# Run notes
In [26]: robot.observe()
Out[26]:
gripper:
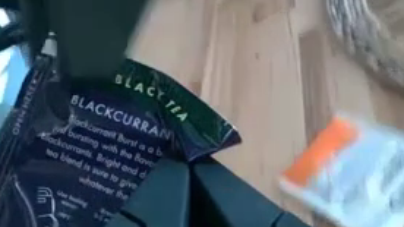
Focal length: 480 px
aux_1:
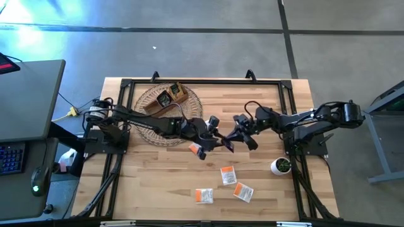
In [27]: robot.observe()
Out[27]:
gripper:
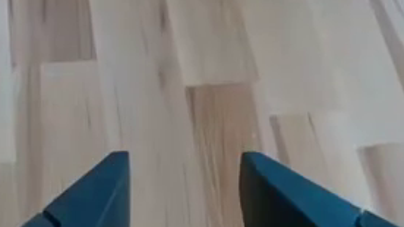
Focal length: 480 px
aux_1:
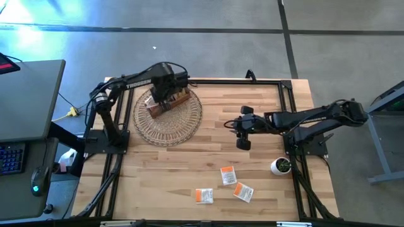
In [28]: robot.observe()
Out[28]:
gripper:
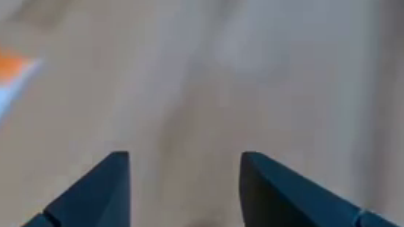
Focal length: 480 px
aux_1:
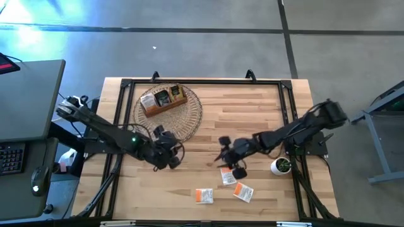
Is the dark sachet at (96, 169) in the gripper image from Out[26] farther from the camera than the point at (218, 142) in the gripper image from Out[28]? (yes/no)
no
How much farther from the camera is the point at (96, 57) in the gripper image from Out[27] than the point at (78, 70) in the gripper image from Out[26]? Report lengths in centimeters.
14.8
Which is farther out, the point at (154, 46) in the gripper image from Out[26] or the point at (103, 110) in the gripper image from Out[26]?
point at (154, 46) in the gripper image from Out[26]
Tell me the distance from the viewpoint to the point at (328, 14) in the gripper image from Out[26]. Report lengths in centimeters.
41.3
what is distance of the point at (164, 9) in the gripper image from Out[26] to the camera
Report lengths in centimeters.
57.6
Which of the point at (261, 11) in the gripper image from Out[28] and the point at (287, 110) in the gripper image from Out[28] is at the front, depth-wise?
point at (287, 110) in the gripper image from Out[28]
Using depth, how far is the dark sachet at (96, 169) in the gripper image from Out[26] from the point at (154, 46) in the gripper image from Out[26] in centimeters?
42.2
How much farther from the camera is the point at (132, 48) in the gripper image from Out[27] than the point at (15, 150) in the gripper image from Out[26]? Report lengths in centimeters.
13.8
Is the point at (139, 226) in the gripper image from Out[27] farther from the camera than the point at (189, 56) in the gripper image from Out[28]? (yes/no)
no
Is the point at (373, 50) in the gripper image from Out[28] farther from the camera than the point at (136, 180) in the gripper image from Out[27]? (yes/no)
yes
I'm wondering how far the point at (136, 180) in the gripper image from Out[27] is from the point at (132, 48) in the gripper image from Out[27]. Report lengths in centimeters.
7.1
